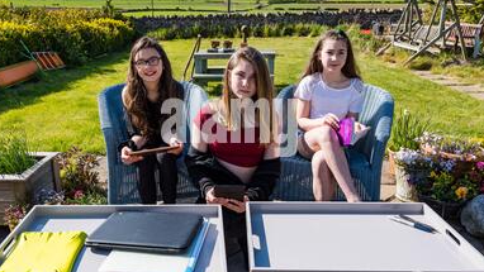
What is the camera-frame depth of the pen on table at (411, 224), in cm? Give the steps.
Edges: (391, 215), (437, 232)
True size across the view ~ 22.8 cm
Size in pixels = sqrt((437 - 391)**2 + (232 - 215)**2) = 49 px
Focal length ~ 440 px
Depth = focal length * true size / size in pixels = 440 * 22.8 / 49 = 204.7 cm
